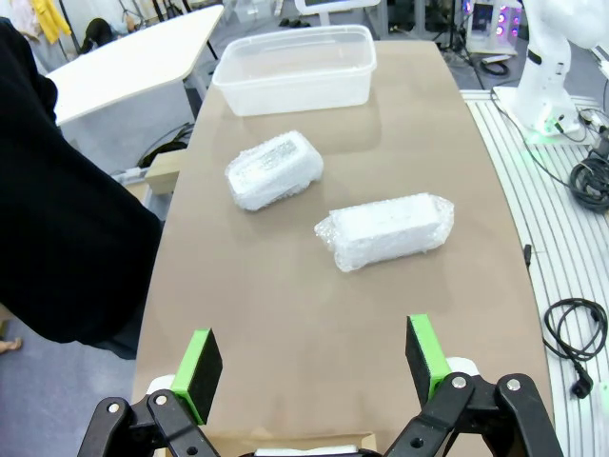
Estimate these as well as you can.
So how far away from us is the surface at (149, 433) in this picture? Measure in m. A rough figure will do. -> 0.09
ok so the surface at (516, 188) and the surface at (561, 392), which one is further away from the camera in this shot -> surface at (516, 188)
Given 1.4 m, is the surface at (468, 96) nearer the camera than that? -> yes
the depth at the surface at (95, 125)? Measure in m. A rough figure will do. -> 2.48
So how far away from us is the surface at (367, 80) in this picture? Measure in m. A rough figure will do. -> 0.62
What distance is the surface at (409, 162) from the camera at? Measure in m. A rough figure will do. -> 0.58
what's the real distance the surface at (561, 392) to the surface at (516, 188)
Measure in m. A rough figure will do. -> 0.45
